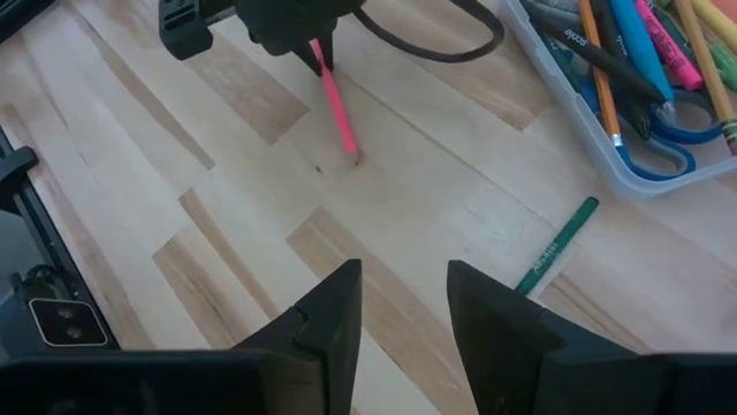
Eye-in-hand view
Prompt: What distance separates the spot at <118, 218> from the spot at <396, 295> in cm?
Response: 25.2

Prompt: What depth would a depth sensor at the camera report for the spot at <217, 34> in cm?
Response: 38.0

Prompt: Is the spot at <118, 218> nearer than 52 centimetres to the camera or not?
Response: Yes.

